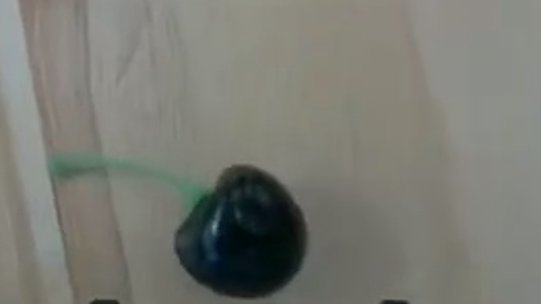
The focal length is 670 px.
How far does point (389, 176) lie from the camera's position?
159 mm

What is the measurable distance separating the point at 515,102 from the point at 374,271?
0.054 metres

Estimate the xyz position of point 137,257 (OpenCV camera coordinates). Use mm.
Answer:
(-29, 23, 143)

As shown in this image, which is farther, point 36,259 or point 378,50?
point 378,50

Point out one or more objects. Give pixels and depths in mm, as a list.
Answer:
- dark berry [242,230]: 130 mm

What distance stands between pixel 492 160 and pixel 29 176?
4.22 inches

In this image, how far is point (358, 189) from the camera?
0.514 feet

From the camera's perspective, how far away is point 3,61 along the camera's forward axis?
0.145m

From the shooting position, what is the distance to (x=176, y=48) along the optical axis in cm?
15.4

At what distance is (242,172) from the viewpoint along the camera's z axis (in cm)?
13.7

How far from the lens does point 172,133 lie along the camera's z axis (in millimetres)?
150

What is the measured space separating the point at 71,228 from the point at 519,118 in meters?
0.109

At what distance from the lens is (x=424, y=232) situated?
158 mm

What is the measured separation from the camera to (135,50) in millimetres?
152

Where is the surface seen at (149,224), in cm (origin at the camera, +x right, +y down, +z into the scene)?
(-2.7, 1.6, 14.5)

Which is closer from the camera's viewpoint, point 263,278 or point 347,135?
point 263,278
